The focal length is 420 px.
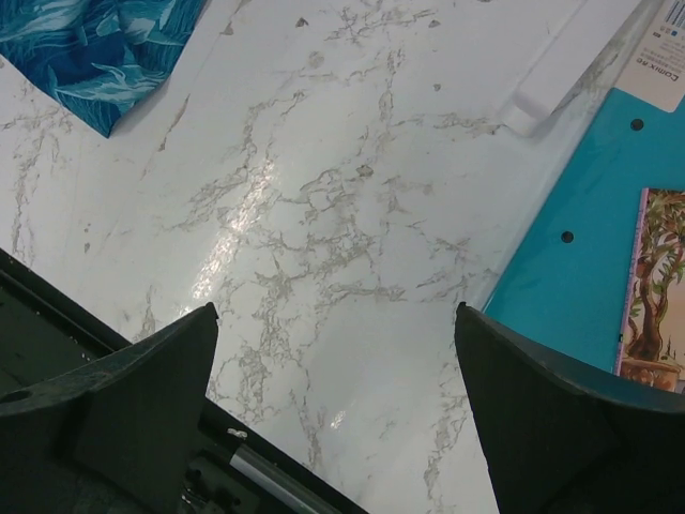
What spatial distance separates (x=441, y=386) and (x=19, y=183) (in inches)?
15.78

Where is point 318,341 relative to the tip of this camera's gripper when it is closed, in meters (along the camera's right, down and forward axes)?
(-0.016, 0.046, 0.186)

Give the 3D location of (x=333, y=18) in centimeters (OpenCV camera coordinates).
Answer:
(-0.6, -18.6, 32.4)

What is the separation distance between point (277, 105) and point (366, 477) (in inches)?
12.03

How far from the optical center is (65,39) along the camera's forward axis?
32.7 centimetres

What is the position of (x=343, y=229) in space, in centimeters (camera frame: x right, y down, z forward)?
(0.2, -2.2, 32.9)

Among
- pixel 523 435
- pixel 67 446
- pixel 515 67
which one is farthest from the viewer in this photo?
pixel 515 67

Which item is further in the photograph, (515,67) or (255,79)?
(255,79)

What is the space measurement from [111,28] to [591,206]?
1.278 ft

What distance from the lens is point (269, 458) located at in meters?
0.350

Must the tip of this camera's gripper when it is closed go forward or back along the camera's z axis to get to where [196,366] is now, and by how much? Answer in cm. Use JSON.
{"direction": "back", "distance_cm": 2.2}

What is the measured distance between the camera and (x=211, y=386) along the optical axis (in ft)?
1.147

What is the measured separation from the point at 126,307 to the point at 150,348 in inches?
11.42

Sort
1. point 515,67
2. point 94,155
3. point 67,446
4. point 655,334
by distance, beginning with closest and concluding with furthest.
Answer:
1. point 67,446
2. point 655,334
3. point 515,67
4. point 94,155

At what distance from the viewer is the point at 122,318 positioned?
35.8cm

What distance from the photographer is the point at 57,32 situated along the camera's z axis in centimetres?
32.4

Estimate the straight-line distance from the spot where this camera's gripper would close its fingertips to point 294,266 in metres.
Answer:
0.190

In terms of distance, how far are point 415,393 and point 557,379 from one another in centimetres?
25.7

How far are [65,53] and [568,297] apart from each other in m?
0.424

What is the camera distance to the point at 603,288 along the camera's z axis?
0.283 metres

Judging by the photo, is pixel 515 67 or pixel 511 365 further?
pixel 515 67

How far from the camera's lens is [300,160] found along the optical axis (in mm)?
332

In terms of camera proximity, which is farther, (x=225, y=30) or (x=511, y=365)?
(x=225, y=30)

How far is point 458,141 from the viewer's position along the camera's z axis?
31.4cm

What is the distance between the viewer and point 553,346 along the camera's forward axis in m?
0.289

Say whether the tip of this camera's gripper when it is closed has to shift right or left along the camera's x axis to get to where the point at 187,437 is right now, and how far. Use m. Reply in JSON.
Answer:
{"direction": "left", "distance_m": 0.042}

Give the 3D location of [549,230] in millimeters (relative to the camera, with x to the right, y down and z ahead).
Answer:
(145, -19, 289)
